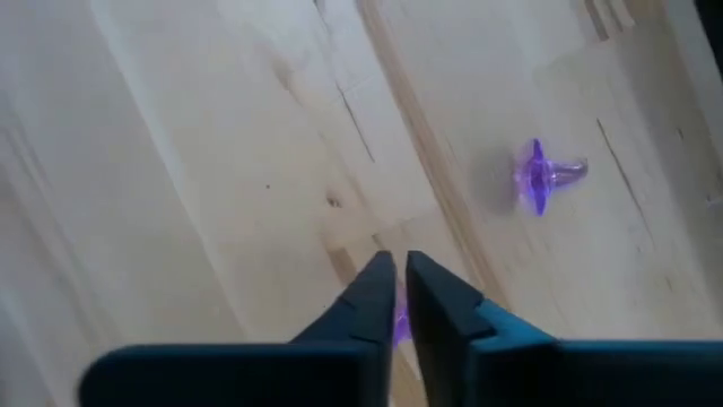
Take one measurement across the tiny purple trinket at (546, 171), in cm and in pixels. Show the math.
Physical size ≈ 1.8 cm
Edges: (526, 148), (561, 187)
Apparent size = √((561 - 526)² + (187 - 148)²) = 52 px
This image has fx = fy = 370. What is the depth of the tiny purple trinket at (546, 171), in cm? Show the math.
Depth = focal length × physical size / apparent size = 370 × 1.8 / 52 = 12.8 cm
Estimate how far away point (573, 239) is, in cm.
12.5
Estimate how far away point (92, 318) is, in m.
0.148
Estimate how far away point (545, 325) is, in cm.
13.0
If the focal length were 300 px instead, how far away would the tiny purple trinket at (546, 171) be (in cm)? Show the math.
Depth = focal length × physical size / apparent size = 300 × 1.8 / 52 = 10.4 cm
